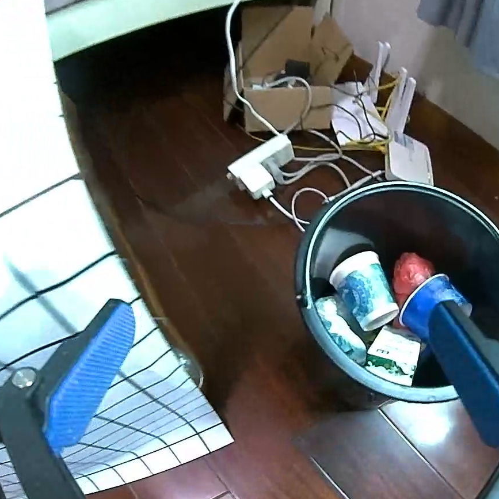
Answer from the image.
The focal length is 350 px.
Which way, left or right, should the brown cardboard box at (x=274, y=34) be dragged across the image to reach the round black plastic bin at (x=392, y=218)?
A. right
B. left
A. right
Must the blue paper cup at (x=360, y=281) go left or right to be in the horizontal centre of the picture?
A. right
B. left
B. left
The brown cardboard box at (x=274, y=34) is the goal; which way does the blue paper cup move relative to the camera: farther or closer?
A. farther
B. closer
A. farther
The round black plastic bin at (x=392, y=218) is fixed. To meet it, should the brown cardboard box at (x=274, y=34) go farther from the camera or closer to the camera? Choose one of those two.
A. closer
B. farther
A. closer
